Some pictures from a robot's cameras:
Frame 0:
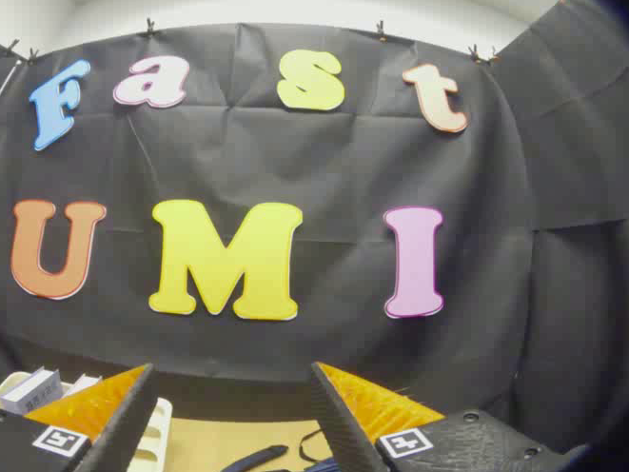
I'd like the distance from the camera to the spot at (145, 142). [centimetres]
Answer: The distance between the camera and the spot at (145, 142) comes out to 70.2 cm.
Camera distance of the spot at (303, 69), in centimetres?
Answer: Relative to the camera, the spot at (303, 69) sits at a depth of 82.2 cm.
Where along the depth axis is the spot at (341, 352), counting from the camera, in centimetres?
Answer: Measured from the camera, the spot at (341, 352) is 72.0 cm away.
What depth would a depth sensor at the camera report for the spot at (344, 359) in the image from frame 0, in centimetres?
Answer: From where the picture was taken, the spot at (344, 359) in the image from frame 0 is about 72.0 cm away.
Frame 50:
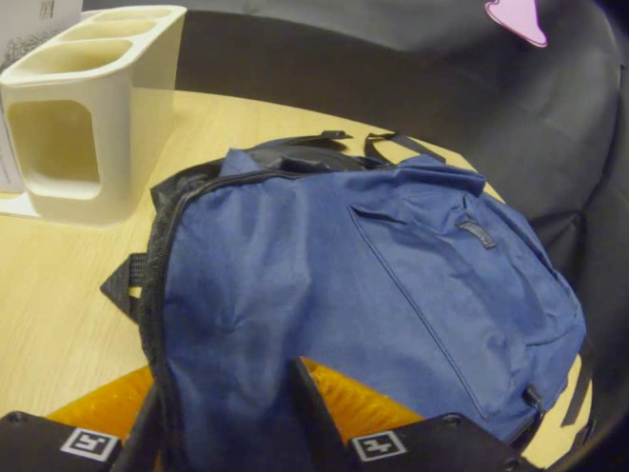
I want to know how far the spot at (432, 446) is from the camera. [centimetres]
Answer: Along the camera's viewing axis, the spot at (432, 446) is 6.5 cm out.
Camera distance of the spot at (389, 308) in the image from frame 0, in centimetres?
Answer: The camera is separated from the spot at (389, 308) in the image from frame 0 by 74.2 cm.
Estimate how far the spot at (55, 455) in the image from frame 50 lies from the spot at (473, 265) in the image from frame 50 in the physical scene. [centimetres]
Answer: The distance separating the spot at (473, 265) in the image from frame 50 and the spot at (55, 455) in the image from frame 50 is roughly 32.7 cm.
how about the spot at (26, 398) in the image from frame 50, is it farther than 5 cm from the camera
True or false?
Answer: True.
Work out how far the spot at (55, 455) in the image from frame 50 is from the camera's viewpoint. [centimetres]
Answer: The camera is separated from the spot at (55, 455) in the image from frame 50 by 3.7 cm.
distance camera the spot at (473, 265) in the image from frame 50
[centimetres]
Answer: The spot at (473, 265) in the image from frame 50 has a depth from the camera of 27.9 cm.
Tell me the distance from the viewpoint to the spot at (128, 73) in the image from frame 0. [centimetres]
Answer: The picture puts the spot at (128, 73) in the image from frame 0 at a depth of 72.8 cm.
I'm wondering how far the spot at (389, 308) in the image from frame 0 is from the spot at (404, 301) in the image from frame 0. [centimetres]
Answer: The segment joining the spot at (404, 301) in the image from frame 0 and the spot at (389, 308) in the image from frame 0 has a length of 4.3 cm.
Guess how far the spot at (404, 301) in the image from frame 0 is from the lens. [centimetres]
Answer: The spot at (404, 301) in the image from frame 0 appears at a camera distance of 74.9 cm.
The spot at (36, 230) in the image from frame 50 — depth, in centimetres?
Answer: Measured from the camera, the spot at (36, 230) in the image from frame 50 is 21.4 cm away.
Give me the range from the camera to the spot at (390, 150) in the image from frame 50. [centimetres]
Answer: The spot at (390, 150) in the image from frame 50 lies at roughly 57.2 cm from the camera.
